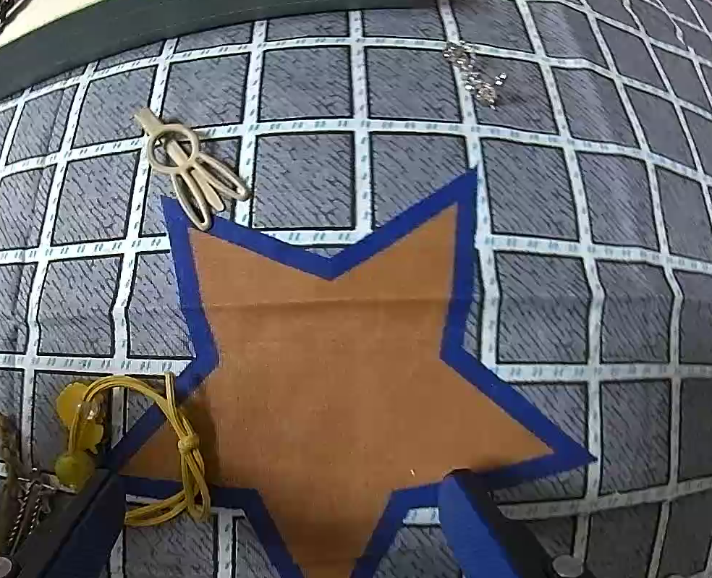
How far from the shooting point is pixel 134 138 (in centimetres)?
15.1

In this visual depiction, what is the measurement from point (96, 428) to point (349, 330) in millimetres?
89

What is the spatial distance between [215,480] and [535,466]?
101mm

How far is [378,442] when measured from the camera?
127mm

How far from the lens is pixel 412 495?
0.123 m

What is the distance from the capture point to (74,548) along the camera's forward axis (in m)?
0.069

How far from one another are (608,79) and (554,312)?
118 millimetres

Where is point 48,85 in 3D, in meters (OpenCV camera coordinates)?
(-0.139, -0.106, 0.160)

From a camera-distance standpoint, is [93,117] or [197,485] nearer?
[197,485]

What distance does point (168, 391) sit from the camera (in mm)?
126

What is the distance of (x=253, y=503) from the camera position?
0.399ft

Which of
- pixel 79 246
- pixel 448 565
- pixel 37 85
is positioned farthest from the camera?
pixel 37 85

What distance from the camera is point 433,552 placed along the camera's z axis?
119 millimetres

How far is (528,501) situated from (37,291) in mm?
188

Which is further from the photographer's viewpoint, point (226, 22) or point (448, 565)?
point (226, 22)

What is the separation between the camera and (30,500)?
0.118 metres

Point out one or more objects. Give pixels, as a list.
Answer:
- yellow hair tie (146, 442)

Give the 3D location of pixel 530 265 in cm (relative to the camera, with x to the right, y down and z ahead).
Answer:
(5.8, -0.9, 14.0)
